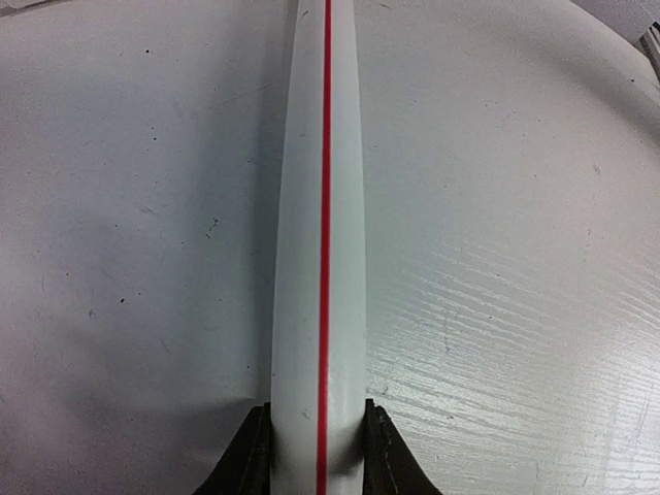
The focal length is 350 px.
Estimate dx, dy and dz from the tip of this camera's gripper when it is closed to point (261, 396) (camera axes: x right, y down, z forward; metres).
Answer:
(-0.019, -0.004, 0.006)

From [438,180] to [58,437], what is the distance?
0.17 m

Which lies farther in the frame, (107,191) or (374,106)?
(374,106)

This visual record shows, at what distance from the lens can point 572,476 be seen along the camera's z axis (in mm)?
96

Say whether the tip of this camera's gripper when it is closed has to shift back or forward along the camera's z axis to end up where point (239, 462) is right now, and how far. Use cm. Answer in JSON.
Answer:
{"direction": "back", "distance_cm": 3.2}

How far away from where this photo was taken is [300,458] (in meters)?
0.08

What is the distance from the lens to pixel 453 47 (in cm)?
16.2

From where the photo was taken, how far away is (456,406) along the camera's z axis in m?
0.10

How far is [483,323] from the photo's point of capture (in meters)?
0.11

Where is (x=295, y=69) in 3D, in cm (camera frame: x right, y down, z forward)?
(-1.1, -7.1, 13.4)

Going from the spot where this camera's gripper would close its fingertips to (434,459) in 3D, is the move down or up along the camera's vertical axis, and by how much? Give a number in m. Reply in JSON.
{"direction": "down", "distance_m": 0.021}

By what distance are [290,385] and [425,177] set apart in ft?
0.30

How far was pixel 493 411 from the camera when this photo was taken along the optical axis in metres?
0.10

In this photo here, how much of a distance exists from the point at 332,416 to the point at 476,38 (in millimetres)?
205

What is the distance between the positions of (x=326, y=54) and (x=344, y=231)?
79 mm

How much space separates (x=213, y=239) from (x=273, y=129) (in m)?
0.05

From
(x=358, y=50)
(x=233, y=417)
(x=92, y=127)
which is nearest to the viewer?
(x=233, y=417)

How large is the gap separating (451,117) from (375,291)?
8.8 cm

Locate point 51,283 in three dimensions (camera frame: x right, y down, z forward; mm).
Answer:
(-98, 15, 101)

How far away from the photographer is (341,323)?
9.1cm

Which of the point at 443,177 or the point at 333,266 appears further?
the point at 443,177

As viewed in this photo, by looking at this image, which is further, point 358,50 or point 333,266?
point 358,50

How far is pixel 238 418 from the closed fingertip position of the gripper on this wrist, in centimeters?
2.6

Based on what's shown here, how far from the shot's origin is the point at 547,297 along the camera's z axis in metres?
0.12

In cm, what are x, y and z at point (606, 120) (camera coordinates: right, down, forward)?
(18.5, -7.8, 16.5)

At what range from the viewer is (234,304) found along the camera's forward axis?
108mm

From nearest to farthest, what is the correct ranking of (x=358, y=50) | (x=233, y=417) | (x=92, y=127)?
(x=233, y=417), (x=92, y=127), (x=358, y=50)
